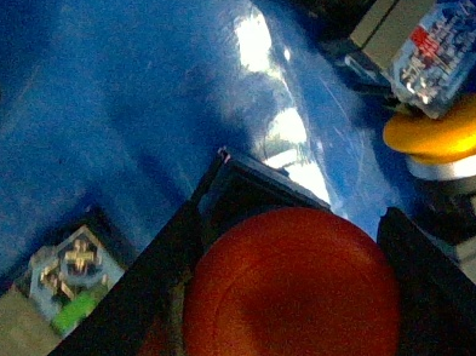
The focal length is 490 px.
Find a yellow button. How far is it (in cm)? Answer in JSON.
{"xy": [447, 124], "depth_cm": 14.0}
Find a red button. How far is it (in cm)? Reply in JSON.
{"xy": [290, 305], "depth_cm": 7.5}
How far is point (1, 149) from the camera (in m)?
0.14
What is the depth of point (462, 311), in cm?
7.2
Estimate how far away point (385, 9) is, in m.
0.14
